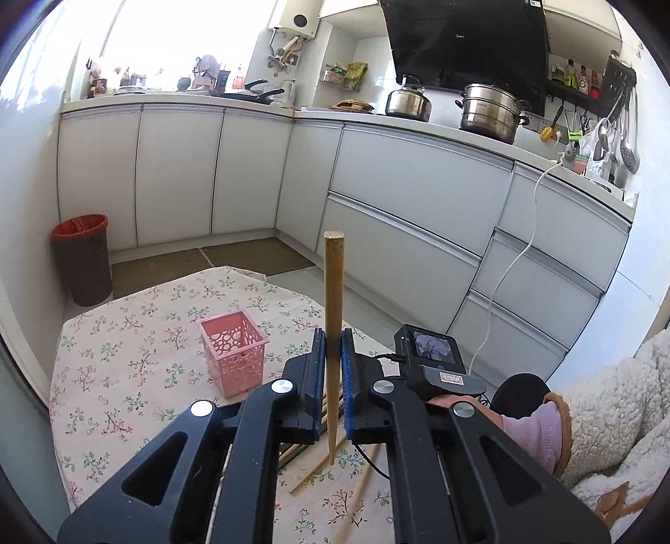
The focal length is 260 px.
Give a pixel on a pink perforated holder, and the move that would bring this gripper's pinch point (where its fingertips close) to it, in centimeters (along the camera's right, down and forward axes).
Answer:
(233, 352), offset (-12.7, 6.4, 16.8)

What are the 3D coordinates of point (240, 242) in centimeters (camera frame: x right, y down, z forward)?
(-54.0, -17.8, 141.3)

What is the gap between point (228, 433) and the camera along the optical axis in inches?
2.39

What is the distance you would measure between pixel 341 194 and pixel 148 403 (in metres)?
1.038

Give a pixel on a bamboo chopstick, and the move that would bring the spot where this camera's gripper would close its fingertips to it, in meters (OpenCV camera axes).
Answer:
[334, 289], offset (0.000, -0.029, -0.028)

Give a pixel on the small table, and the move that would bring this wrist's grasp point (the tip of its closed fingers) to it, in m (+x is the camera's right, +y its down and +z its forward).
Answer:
(126, 335), offset (-0.385, 0.079, 0.221)

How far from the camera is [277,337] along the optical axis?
47.5 cm

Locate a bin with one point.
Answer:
(83, 258)

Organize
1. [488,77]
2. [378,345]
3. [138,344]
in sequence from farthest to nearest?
[488,77] → [378,345] → [138,344]

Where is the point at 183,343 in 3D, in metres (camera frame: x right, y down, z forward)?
(-0.271, 0.125, 0.393)

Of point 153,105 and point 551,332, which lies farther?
point 153,105

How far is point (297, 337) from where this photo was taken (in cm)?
49.0

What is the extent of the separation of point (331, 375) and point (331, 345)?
0.019m

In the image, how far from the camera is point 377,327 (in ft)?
3.331

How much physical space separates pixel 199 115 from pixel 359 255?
3.199 ft

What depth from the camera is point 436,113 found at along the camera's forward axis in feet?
3.966

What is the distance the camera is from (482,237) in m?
0.719

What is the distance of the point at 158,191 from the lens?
925mm

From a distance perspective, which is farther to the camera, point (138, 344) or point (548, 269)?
point (548, 269)

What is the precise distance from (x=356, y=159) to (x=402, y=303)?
0.622m

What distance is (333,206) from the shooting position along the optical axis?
3.783 ft
